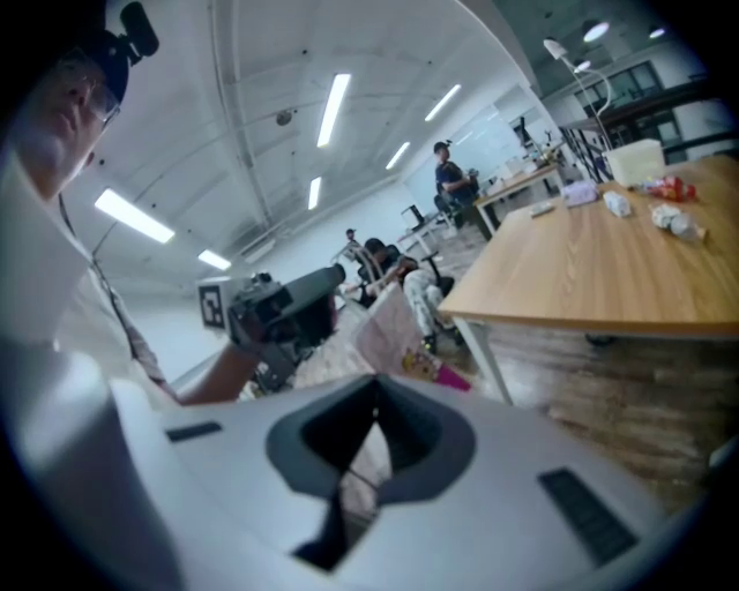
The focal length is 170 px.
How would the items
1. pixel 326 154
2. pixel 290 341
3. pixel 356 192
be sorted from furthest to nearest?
pixel 356 192 → pixel 326 154 → pixel 290 341

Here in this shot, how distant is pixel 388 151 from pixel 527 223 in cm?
634.0

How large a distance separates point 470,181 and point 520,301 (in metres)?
2.257

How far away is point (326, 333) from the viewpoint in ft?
0.768

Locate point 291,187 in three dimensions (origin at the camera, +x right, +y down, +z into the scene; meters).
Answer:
(-2.148, -2.644, 3.897)

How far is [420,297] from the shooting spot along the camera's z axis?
1.158 meters

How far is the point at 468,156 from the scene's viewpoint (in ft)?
12.701

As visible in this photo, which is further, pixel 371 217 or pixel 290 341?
pixel 371 217

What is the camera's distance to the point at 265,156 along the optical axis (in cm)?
241.9

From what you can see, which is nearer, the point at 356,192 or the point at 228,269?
the point at 228,269

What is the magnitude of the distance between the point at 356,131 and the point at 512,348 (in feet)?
17.033

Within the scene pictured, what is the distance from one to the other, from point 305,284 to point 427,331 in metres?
1.117

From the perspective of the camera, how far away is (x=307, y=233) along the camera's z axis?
4.860 m

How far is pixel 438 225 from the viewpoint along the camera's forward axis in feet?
15.696

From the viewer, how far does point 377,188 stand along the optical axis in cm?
551.9

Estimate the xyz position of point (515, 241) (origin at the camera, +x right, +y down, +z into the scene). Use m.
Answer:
(0.534, -0.178, 0.538)

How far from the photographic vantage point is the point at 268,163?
2.635 m

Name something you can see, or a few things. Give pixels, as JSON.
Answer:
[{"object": "packet", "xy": [398, 329]}]
